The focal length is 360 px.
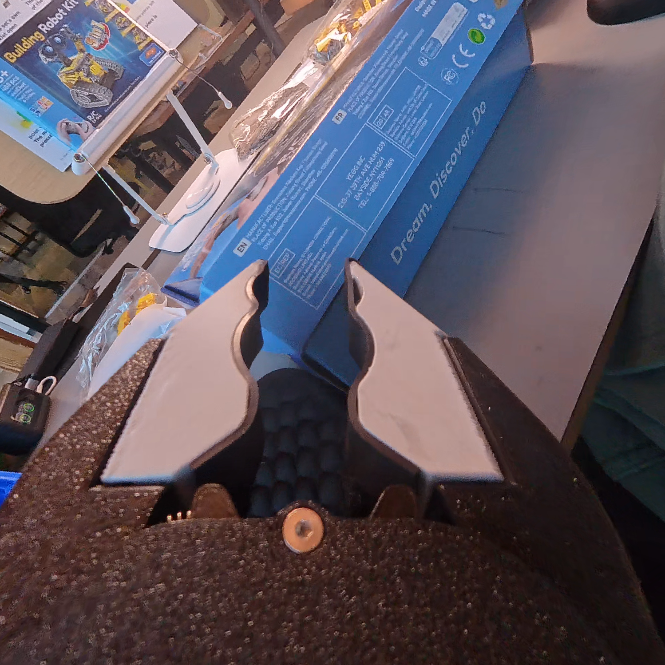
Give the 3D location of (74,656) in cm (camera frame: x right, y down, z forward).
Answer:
(-3.0, 3.7, 4.2)

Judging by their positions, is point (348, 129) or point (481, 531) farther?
point (348, 129)

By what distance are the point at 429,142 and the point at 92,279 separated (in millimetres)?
3718

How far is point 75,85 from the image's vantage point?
15.74 inches

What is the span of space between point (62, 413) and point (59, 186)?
0.953 feet

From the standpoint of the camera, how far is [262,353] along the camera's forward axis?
0.305 meters

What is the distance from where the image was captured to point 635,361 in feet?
0.606

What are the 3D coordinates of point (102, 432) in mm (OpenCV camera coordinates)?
(-46, 19, 70)

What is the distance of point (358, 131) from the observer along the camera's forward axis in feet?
0.584

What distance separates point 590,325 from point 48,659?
217 mm

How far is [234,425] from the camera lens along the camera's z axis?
0.237 feet

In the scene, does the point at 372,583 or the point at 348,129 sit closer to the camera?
the point at 372,583

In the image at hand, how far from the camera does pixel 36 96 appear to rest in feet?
1.262

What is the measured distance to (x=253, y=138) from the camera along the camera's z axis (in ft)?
1.789

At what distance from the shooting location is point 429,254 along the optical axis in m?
0.261

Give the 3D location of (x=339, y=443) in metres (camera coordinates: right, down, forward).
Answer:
(0.003, 0.060, 0.203)

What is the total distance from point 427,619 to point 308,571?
1.6 cm

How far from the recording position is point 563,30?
299mm

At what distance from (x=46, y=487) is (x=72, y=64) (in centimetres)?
56.2

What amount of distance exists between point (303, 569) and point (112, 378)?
0.195 ft
